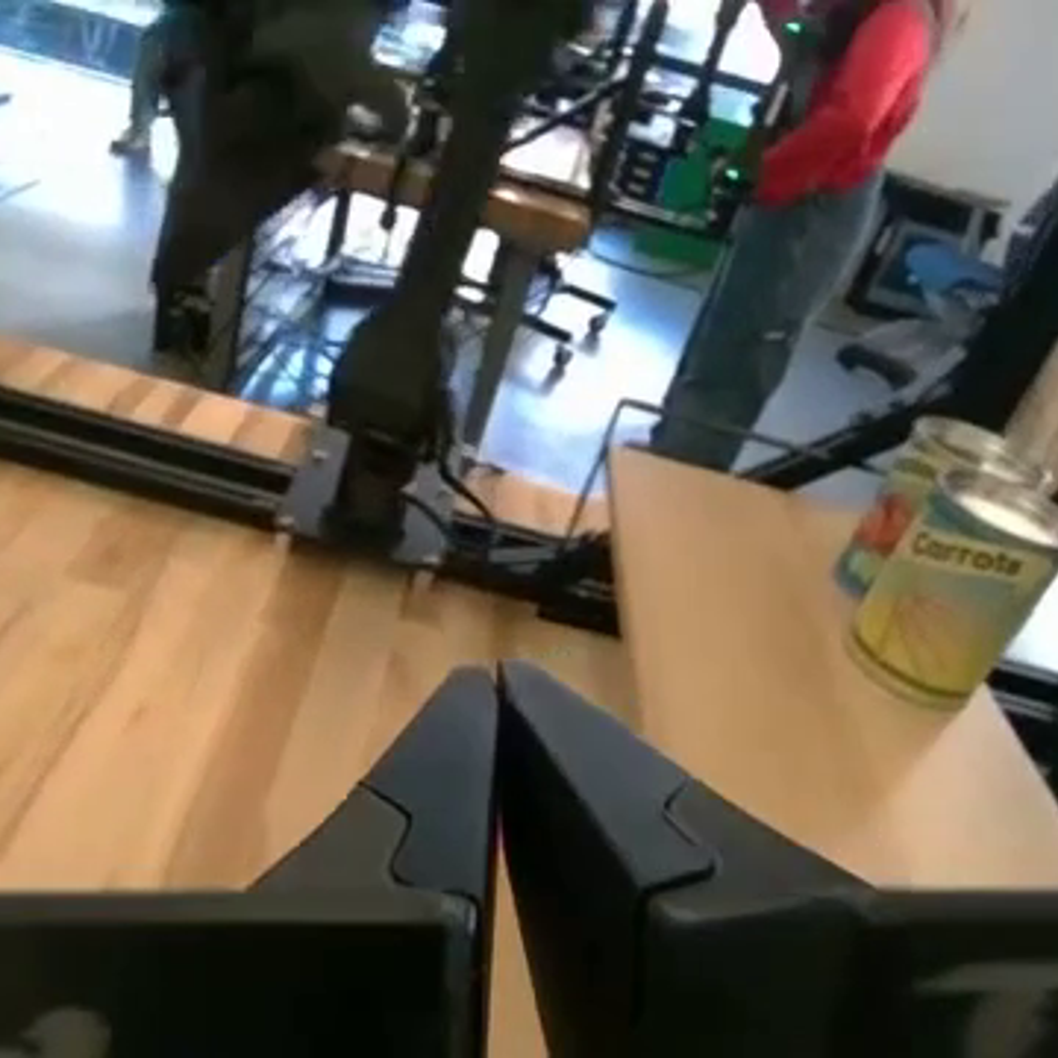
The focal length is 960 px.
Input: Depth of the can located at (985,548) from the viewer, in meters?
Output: roughly 0.428 meters
